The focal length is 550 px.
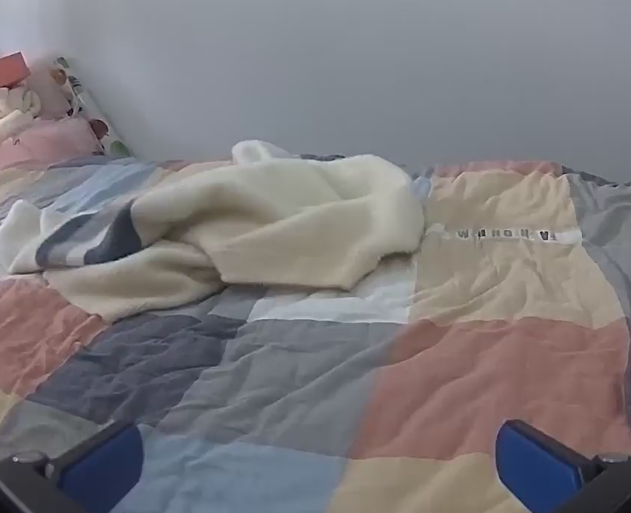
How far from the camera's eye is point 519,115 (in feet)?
6.015

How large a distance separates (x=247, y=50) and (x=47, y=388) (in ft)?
5.898

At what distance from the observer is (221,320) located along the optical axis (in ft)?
1.955

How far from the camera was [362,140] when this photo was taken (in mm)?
2061

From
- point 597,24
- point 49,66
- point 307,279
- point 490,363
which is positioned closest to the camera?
point 490,363

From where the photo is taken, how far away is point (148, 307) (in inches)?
25.28

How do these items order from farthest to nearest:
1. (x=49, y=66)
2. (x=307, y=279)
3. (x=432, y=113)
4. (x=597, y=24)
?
1. (x=49, y=66)
2. (x=432, y=113)
3. (x=597, y=24)
4. (x=307, y=279)

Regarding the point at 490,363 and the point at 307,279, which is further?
the point at 307,279

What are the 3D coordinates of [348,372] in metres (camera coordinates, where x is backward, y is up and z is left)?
(-0.486, -0.103, -0.030)

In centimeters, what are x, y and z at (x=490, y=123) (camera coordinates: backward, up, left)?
(-188.1, 48.3, -62.8)

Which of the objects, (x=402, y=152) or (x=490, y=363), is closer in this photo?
(x=490, y=363)

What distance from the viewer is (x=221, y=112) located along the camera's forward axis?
2196 millimetres

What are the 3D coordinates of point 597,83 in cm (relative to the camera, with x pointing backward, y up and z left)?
(-168.9, 61.9, -97.9)

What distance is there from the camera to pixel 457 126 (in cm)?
192.4

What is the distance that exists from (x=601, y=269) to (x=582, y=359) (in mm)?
179

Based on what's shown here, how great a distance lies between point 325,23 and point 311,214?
149.2 centimetres

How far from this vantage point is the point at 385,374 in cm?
47.6

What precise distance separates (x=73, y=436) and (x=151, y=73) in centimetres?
206.3

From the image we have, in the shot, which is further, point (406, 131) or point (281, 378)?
point (406, 131)

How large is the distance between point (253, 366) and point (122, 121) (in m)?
2.152

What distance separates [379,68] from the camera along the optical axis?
192.6 centimetres

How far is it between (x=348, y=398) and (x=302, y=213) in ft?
0.892

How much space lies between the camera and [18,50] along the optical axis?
2.382 m
